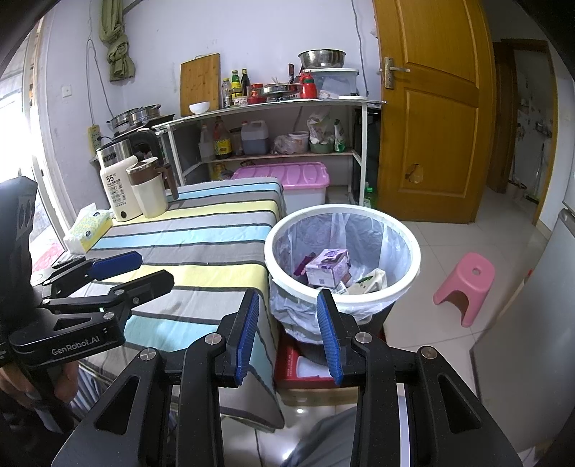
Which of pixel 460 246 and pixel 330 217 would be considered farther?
pixel 460 246

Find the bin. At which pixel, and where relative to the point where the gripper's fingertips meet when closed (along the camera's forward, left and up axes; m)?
(412, 258), offset (0.157, -0.185, 0.012)

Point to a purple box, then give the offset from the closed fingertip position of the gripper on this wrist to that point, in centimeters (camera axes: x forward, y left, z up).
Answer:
(329,270), offset (21.5, -6.7, -0.9)

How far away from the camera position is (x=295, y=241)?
0.423 m

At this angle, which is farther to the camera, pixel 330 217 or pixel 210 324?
pixel 330 217

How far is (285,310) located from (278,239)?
126mm

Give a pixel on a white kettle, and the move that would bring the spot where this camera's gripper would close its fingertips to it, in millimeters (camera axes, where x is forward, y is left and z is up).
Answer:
[116, 190], offset (315, 444, 171)

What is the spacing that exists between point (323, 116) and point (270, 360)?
1.170 meters

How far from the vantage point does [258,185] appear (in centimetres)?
56.6

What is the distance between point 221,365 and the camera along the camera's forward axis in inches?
2.71

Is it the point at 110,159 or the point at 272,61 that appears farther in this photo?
the point at 272,61

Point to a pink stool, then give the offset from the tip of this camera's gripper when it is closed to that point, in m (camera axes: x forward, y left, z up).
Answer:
[463,284], offset (0.502, -0.674, -0.127)

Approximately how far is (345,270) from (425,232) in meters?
1.122

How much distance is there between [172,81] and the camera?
1.154 metres

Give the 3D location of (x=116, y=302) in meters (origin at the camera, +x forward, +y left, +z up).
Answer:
(0.102, 0.104, -0.037)

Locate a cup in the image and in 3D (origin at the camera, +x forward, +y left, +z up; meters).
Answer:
(150, 190), at (0.446, 0.323, 0.122)

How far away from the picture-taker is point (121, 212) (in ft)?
1.579

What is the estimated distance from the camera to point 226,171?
1436mm

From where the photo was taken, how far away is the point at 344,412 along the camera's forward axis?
0.218m

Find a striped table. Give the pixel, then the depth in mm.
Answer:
(201, 230), 408 mm

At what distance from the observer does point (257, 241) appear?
36.1 cm

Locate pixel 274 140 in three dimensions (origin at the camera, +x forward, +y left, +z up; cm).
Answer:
(136.8, 7.7, 67.0)

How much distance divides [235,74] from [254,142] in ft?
1.664
